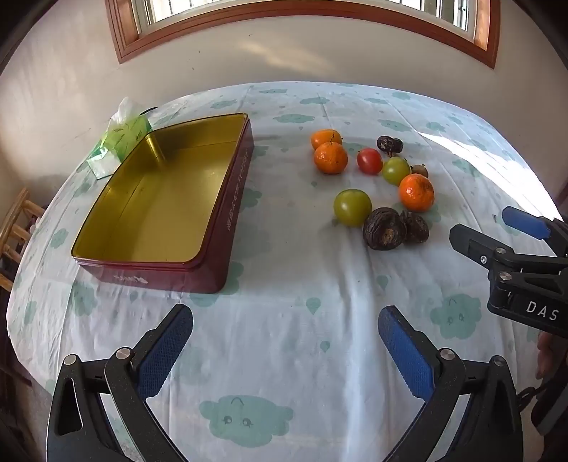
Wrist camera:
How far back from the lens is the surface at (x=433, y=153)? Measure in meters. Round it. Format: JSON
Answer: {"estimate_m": 0.29}
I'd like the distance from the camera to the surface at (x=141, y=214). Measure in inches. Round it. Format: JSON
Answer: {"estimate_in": 9}
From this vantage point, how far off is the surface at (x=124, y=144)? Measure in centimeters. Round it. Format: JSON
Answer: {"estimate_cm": 30}
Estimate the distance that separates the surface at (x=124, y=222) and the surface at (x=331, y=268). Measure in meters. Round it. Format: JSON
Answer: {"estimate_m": 0.26}
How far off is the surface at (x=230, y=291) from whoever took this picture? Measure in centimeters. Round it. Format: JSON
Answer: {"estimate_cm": 18}
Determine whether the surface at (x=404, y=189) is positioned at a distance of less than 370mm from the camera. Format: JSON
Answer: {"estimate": true}
